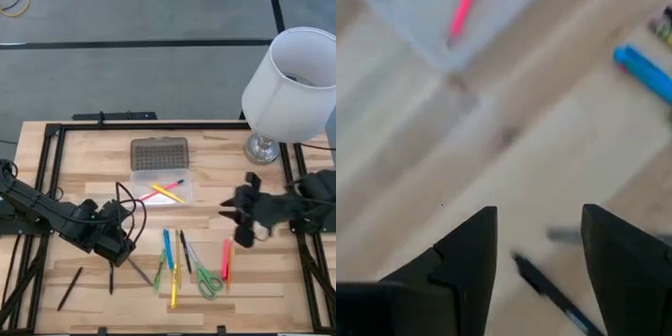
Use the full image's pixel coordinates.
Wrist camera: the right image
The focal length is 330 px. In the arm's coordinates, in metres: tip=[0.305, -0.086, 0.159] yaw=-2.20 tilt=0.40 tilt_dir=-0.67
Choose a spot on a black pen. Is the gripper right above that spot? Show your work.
Black pen: pixel (552, 291)
Going straight down, the gripper lands at: (520, 196)
Gap right in the image ≈ 0.027 m
Gap up in the image ≈ -0.079 m
Image right, in the arm's axes = (cos(yaw), sin(yaw)) = (cos(-2.20), sin(-2.20)) = (-0.589, -0.808)
Image up, in the arm's axes = (-sin(yaw), cos(yaw)) = (0.808, -0.589)
Move = gap right * image right + gap up * image up = 0.027 * (-0.589, -0.808) + (-0.079) * (0.808, -0.589) = (-0.080, 0.025) m
Goal = tip + move = (0.305, -0.086) + (-0.080, 0.025) = (0.225, -0.061) m
Distance to move = sqrt((-0.080)^2 + 0.025^2) = 0.084 m
Lined up (within 0.02 m)? 0.084 >= 0.02, so no
